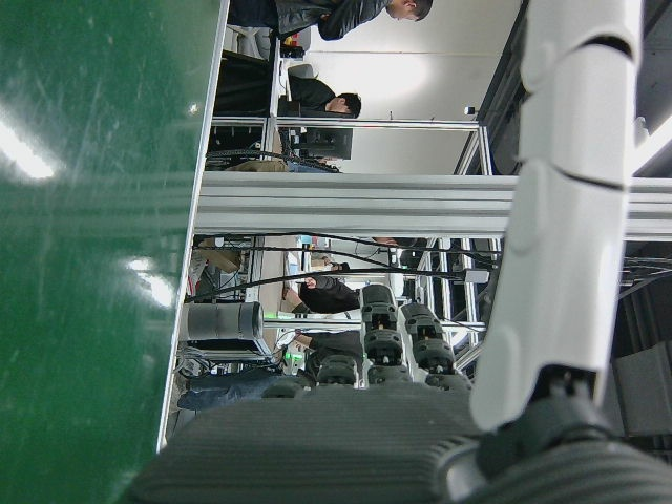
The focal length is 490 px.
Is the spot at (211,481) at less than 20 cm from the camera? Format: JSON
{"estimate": true}
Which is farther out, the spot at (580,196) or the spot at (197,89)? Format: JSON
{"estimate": "spot at (197,89)"}
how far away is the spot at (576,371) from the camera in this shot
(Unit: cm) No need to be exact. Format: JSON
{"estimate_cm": 7}
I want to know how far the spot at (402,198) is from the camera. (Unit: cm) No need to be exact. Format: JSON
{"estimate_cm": 50}
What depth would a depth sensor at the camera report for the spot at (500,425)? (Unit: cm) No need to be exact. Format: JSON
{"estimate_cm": 7}
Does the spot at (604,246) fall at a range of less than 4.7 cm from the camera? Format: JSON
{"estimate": false}
